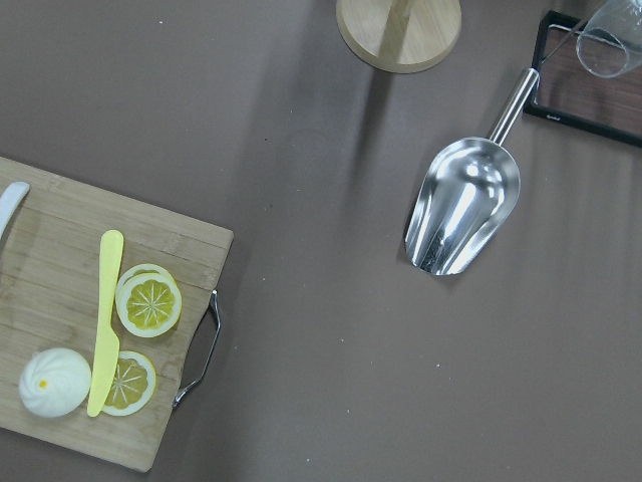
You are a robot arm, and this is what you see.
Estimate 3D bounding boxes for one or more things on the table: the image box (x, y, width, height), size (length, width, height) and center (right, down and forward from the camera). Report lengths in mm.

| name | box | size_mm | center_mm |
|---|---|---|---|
| metal scoop | [405, 68, 134, 207] | [266, 95, 37] | [177, -84, 509] |

